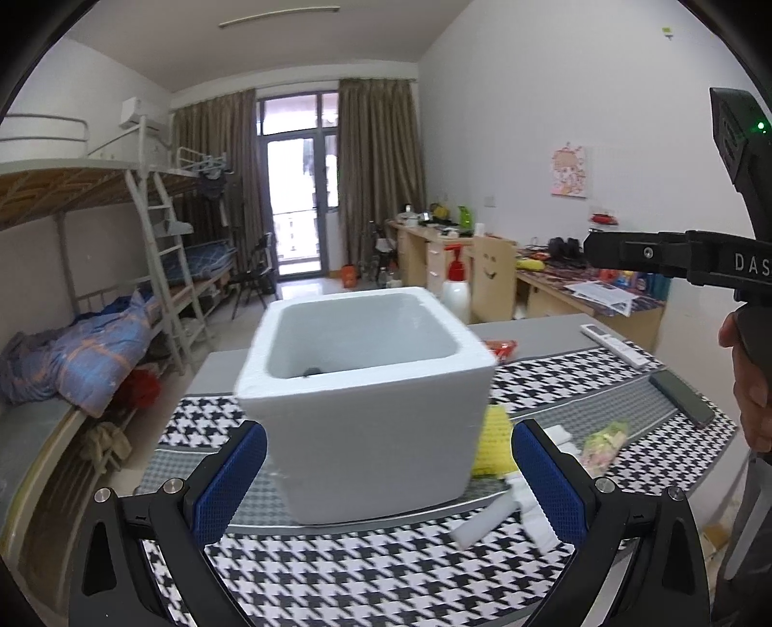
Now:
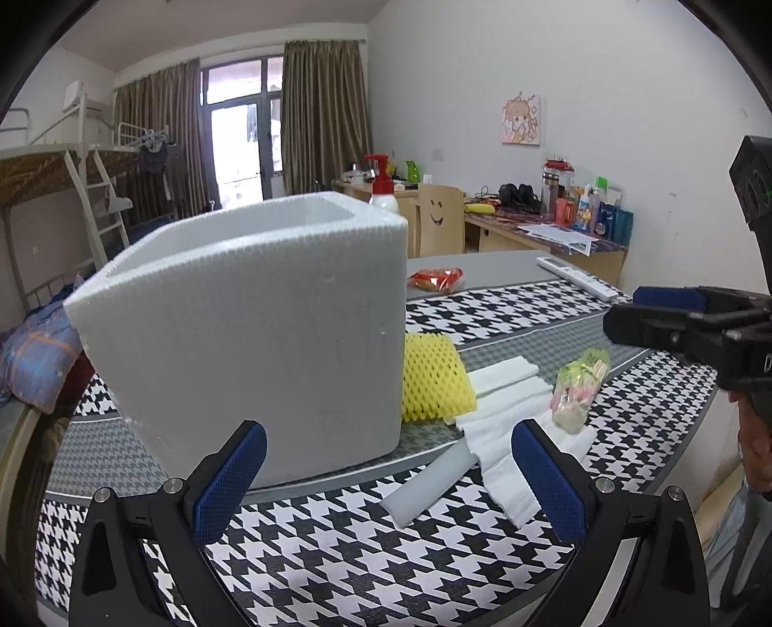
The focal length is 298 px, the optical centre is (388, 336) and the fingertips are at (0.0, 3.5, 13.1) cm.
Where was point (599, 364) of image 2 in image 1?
[619, 435]
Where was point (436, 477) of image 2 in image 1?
[488, 517]
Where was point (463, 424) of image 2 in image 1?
[511, 479]
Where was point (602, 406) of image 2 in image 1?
[618, 467]
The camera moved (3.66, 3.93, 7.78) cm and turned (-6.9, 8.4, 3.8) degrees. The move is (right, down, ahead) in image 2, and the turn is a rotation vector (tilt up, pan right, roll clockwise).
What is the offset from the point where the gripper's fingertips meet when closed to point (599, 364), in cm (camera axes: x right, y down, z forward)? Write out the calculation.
In image 1: (619, 435)
Lens distortion: too large to triangulate
Depth ≈ 23.0 cm
Right of the camera ≈ 20.0 cm
Down from the camera ≈ 2.7 cm
From the fingertips = (right, down, depth) − fingertips = (20.0, 2.7, 23.0) − (0.0, 3.5, 13.1) = (20.0, -0.8, 9.9) cm
Between the fingers? no
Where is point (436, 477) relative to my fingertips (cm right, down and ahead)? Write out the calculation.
In image 1: (488, 517)
Lens distortion: too large to triangulate
Depth ≈ 18.3 cm
Right of the camera ≈ 3.2 cm
Down from the camera ≈ 9.5 cm
From the fingertips = (right, down, depth) − fingertips = (3.2, 9.5, 18.3) − (0.0, 3.5, 13.1) = (3.2, 6.0, 5.2) cm
Between the fingers? no
